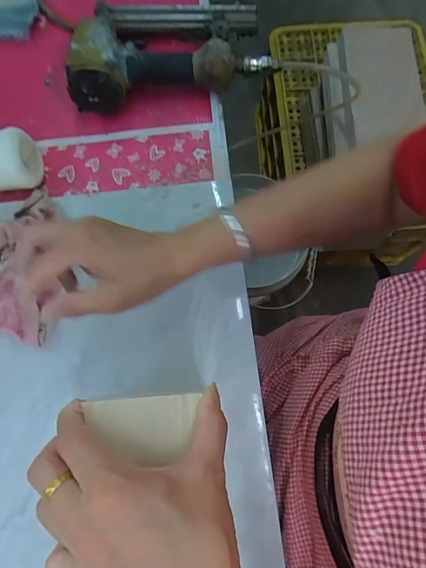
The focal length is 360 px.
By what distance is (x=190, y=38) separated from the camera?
0.492 meters

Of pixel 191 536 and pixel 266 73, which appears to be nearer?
pixel 191 536

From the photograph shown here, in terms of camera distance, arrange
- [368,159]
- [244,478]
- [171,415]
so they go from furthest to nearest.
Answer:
[244,478], [368,159], [171,415]

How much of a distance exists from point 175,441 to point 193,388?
124 millimetres

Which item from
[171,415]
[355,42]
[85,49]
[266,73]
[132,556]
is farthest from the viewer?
[355,42]

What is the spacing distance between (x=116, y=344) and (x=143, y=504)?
20.2 centimetres

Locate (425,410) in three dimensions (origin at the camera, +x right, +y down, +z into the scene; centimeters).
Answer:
(10.3, 6.1, 17.5)

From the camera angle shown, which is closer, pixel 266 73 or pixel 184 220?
pixel 184 220

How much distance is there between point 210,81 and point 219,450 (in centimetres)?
42.1

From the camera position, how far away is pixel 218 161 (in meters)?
0.446

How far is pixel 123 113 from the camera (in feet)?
1.484

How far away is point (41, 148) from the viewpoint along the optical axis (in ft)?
1.501

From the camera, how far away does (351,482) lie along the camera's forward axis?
0.209m

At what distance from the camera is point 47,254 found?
28.4cm

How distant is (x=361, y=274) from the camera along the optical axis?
0.842 meters

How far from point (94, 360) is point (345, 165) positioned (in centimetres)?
30.6

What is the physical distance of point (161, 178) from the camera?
44.4cm

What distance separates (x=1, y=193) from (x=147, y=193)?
0.183 m

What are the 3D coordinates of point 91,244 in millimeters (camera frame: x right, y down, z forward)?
(-93, -30, 279)

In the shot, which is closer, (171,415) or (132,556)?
(132,556)

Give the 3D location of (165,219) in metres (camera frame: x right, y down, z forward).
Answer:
(-0.057, -0.077, 0.434)

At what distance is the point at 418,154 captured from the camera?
0.268 metres
